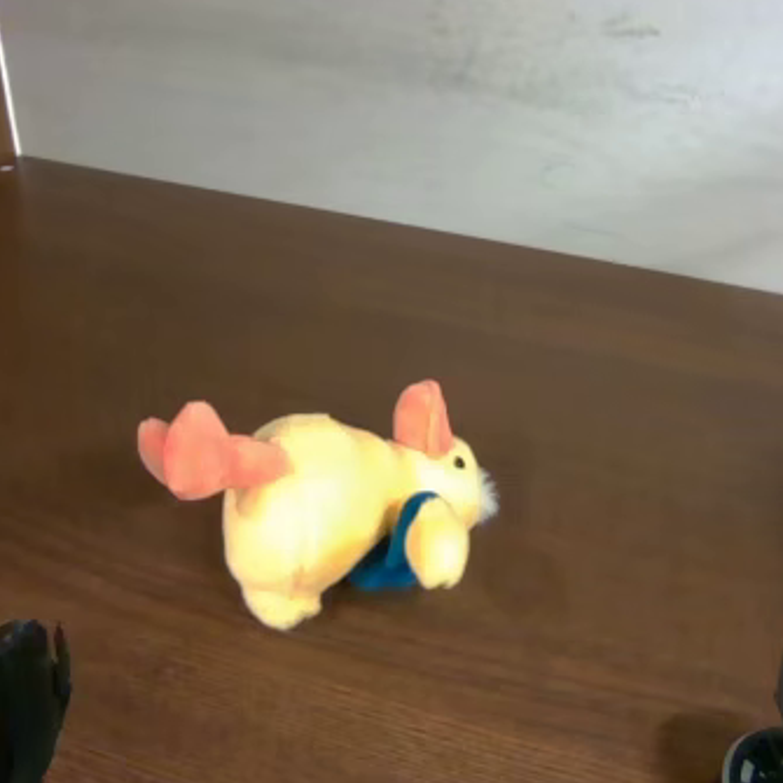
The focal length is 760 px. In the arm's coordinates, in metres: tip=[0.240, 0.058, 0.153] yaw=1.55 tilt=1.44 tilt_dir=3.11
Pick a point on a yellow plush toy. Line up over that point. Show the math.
Yellow plush toy: pixel (356, 506)
Going straight down, the gripper lands: below the picture
Offset right in the picture ≈ -0.016 m
Offset up in the picture ≈ 0.147 m
Picture right, in the arm's axes = (cos(yaw), sin(yaw)) = (cos(1.55), sin(1.55)) = (0.021, 1.000)
Picture up, in the arm's axes = (-sin(yaw), cos(yaw)) = (-1.000, 0.021)
Move = offset right × picture right + offset up × picture up = -0.016 × (0.021, 1.000) + 0.147 × (-1.000, 0.021) = (-0.147, -0.013) m
Goal = tip + move = (0.240, 0.058) + (-0.147, -0.013) = (0.093, 0.045) m
Distance to move = √((-0.147)² + (-0.013)²) = 0.148 m
Lined up before moving (within 0.02 m)? 0.148 ≥ 0.02, so no
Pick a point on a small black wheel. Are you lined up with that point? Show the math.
Small black wheel: pixel (770, 760)
Going straight down, the gripper lands: below the picture
Offset right in the picture ≈ 0.123 m
Offset up in the picture ≈ 0.074 m
Picture right, in the arm's axes = (cos(yaw), sin(yaw)) = (cos(1.55), sin(1.55)) = (0.021, 1.000)
Picture up, in the arm's axes = (-sin(yaw), cos(yaw)) = (-1.000, 0.021)
Move = offset right × picture right + offset up × picture up = 0.123 × (0.021, 1.000) + 0.074 × (-1.000, 0.021) = (-0.071, 0.125) m
Goal = tip + move = (0.240, 0.058) + (-0.071, 0.125) = (0.169, 0.183) m
Distance to move = √((-0.071)² + 0.125²) = 0.144 m
Lined up (within 0.02 m)? 0.144 ≥ 0.02, so no
